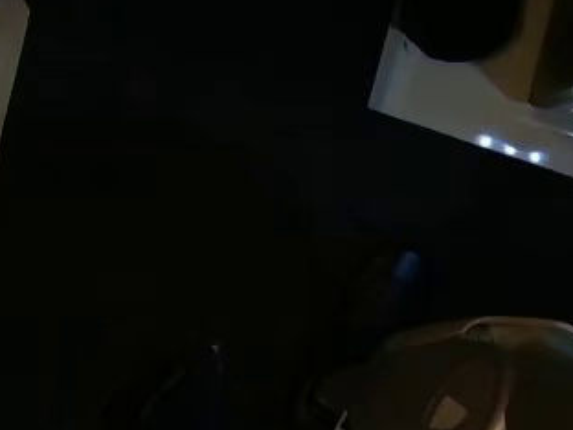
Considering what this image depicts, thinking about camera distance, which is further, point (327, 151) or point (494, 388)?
point (327, 151)

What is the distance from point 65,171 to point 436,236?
0.316m

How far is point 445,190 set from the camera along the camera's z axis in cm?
65.3

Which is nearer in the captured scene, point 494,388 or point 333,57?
point 494,388

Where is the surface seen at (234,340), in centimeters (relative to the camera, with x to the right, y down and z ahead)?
(-4.4, 11.0, 65.8)

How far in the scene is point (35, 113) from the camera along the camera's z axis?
646mm

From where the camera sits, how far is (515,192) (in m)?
0.653

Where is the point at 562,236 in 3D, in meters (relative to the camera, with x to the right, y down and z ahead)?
(0.251, 0.018, 0.658)

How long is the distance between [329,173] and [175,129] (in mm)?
132

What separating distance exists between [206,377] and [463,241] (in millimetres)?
586

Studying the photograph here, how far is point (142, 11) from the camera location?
0.644 metres

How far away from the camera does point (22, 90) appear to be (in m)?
0.645

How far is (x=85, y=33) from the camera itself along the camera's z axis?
64.4 cm

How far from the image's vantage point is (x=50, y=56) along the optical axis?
2.112 ft

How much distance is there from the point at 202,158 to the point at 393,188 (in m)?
0.163

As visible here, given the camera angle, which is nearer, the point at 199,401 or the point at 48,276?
the point at 199,401

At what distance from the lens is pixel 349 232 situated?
2.151ft

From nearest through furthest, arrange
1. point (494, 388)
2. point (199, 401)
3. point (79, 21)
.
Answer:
point (199, 401) → point (494, 388) → point (79, 21)

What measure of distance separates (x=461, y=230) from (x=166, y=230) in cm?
25.6

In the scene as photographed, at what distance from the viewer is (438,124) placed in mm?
647

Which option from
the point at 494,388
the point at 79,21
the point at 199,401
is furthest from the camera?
the point at 79,21

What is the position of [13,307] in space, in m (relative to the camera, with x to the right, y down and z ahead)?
(-0.223, 0.078, 0.654)

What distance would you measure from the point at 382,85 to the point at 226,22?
5.40 inches
